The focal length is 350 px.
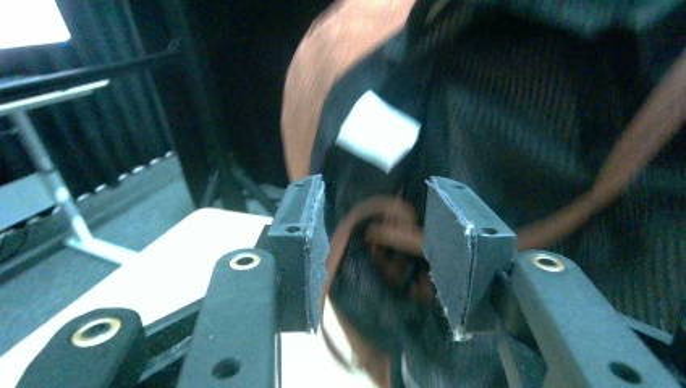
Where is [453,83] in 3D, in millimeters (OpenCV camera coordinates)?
(51, -51, 161)

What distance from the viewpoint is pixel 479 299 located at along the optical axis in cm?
7.6

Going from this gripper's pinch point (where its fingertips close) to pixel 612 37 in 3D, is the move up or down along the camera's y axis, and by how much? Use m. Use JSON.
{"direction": "up", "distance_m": 0.072}

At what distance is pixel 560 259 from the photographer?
69 mm

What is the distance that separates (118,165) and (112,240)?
0.69 meters

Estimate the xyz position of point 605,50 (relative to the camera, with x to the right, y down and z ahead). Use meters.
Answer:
(0.110, -0.060, 0.146)

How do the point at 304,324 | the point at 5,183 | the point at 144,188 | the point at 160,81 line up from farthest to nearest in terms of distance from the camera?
the point at 144,188, the point at 5,183, the point at 160,81, the point at 304,324

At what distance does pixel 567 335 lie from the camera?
0.168ft

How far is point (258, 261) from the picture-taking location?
0.07m

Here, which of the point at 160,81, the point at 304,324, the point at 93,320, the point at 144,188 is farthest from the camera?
the point at 144,188

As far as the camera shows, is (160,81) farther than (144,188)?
No

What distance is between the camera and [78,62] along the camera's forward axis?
1.80 metres

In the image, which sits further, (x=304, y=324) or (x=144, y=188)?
(x=144, y=188)

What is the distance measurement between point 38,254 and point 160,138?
3.352 ft

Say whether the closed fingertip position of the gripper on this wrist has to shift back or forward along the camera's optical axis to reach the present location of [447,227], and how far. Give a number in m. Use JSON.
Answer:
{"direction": "back", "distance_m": 0.027}

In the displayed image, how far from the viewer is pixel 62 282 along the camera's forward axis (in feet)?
4.71

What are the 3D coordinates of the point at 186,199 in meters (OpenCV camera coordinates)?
(-0.873, 0.029, 1.958)

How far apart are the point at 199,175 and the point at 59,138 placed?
969 millimetres

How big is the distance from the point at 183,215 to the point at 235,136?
0.55 m

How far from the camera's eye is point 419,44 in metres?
0.16

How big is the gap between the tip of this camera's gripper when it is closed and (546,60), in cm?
11.0

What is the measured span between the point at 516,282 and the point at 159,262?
0.55 metres

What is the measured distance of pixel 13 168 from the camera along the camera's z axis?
1.52 metres

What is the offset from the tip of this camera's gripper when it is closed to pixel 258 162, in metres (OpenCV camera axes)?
(-0.409, -0.158, 1.538)

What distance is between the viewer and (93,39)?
1.84 m

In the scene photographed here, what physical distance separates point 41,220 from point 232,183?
114.7cm

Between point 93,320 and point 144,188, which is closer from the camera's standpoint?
point 93,320
